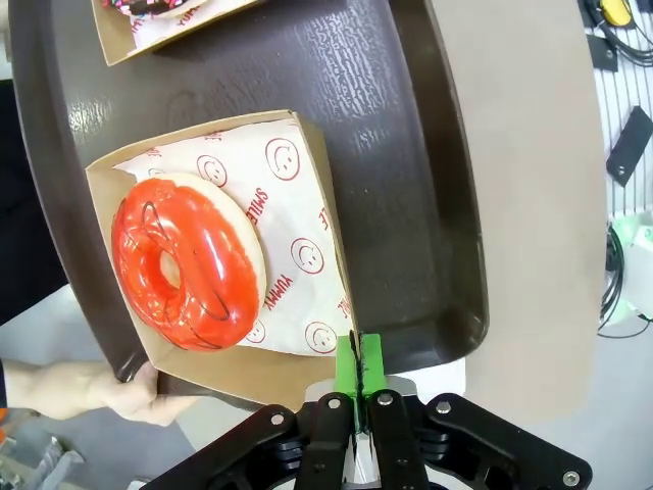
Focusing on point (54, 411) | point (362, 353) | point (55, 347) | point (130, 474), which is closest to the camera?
point (362, 353)

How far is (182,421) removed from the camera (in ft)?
6.16

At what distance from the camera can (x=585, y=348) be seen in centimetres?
49.3

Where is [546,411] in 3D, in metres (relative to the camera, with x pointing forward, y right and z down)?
(0.547, 0.403, 0.295)

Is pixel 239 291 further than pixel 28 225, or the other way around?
pixel 28 225

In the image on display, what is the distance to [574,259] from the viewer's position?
0.44m

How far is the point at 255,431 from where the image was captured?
0.09 m

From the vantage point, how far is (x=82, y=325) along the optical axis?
1.73 meters

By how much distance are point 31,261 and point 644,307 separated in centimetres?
106.7

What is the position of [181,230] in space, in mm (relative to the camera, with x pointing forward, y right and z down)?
(147, -61, -8)

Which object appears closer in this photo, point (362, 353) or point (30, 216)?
point (362, 353)

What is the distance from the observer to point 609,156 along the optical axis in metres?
0.51

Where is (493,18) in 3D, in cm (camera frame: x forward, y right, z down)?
(35.1, 20.1, -27.7)

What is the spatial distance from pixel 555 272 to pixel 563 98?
0.24 m

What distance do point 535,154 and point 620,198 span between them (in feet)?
1.05

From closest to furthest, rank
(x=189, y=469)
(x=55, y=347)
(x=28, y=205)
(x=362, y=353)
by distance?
(x=189, y=469)
(x=362, y=353)
(x=28, y=205)
(x=55, y=347)

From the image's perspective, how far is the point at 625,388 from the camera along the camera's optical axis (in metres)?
1.48

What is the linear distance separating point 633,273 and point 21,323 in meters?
2.95

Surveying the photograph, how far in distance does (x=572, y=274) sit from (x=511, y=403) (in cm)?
24.9

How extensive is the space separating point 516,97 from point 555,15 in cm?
13.4

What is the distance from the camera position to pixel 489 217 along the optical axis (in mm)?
438

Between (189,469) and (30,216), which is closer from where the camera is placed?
(189,469)

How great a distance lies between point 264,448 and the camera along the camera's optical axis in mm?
91
